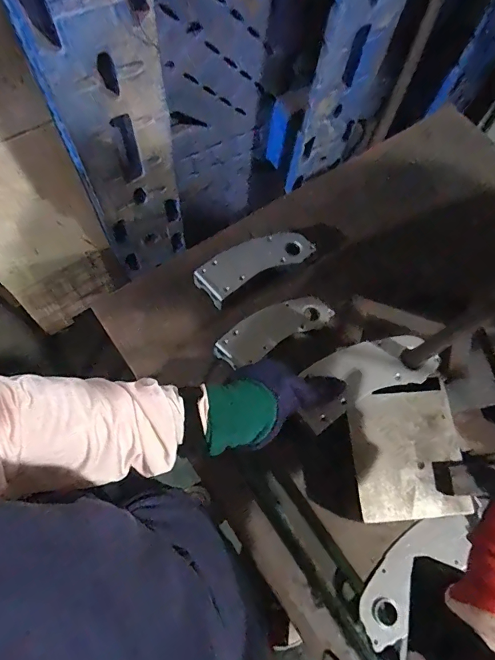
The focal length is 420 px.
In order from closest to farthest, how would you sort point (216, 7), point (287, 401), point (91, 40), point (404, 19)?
point (287, 401) < point (91, 40) < point (216, 7) < point (404, 19)

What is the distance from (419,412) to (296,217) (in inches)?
14.62

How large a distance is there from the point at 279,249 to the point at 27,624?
0.53 meters

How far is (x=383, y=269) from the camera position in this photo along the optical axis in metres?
0.68

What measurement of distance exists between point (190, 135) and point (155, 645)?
32.82 inches

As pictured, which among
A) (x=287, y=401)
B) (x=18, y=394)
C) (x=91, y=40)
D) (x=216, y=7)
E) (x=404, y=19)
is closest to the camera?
(x=18, y=394)

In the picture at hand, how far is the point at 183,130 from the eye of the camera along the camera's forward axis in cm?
81.7

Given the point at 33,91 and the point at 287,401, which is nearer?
the point at 287,401

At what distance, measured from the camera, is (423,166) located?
2.494ft

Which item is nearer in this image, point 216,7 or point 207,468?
point 207,468

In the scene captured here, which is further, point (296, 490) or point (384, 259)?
point (384, 259)

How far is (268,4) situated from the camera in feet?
2.18

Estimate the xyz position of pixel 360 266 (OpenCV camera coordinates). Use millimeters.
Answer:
(185, -104, 679)

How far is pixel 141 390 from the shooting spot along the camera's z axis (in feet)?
1.23

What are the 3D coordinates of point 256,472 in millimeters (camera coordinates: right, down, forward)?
(11, 174, 509)

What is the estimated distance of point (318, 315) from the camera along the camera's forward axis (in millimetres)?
617

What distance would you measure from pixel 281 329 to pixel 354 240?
217 millimetres

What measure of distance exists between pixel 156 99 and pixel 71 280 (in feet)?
2.17

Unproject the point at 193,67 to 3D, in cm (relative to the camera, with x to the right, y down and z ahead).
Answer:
(-9.1, -44.0, 69.6)

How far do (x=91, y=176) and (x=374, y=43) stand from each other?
518mm

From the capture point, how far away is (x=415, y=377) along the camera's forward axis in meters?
0.46

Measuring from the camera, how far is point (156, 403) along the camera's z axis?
0.36 metres

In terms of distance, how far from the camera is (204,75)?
0.72m
